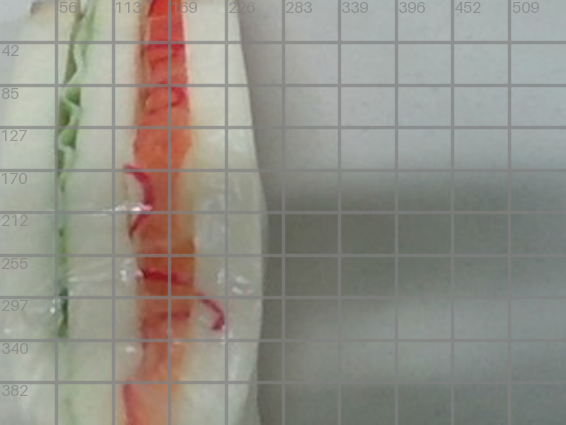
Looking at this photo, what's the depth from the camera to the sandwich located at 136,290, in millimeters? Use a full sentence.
The depth of the sandwich located at 136,290 is 138 millimetres.
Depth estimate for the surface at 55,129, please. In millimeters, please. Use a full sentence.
Measured from the camera, the surface at 55,129 is 154 millimetres away.
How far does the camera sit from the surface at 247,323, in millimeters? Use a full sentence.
The depth of the surface at 247,323 is 139 millimetres.
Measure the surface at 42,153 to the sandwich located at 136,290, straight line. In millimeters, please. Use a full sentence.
The distance separating the surface at 42,153 and the sandwich located at 136,290 is roughly 33 millimetres.
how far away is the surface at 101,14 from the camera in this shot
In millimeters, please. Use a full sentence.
From where the picture was taken, the surface at 101,14 is about 170 millimetres away.
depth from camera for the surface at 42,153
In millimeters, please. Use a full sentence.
Looking through the camera, the surface at 42,153 is about 151 millimetres away.
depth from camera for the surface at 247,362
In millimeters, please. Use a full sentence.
The camera sees the surface at 247,362 at a depth of 137 millimetres.
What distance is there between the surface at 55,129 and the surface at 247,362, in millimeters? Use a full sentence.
The segment joining the surface at 55,129 and the surface at 247,362 has a length of 56 millimetres.
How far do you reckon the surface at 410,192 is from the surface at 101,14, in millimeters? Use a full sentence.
The straight-line distance between the surface at 410,192 and the surface at 101,14 is 93 millimetres.
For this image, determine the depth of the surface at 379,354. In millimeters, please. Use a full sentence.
The camera depth at the surface at 379,354 is 227 millimetres.
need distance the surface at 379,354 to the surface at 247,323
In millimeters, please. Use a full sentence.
The 3D distance between the surface at 379,354 and the surface at 247,323 comes to 96 millimetres.
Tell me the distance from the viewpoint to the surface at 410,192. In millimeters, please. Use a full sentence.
Seen from the camera, the surface at 410,192 lies at a depth of 220 millimetres.
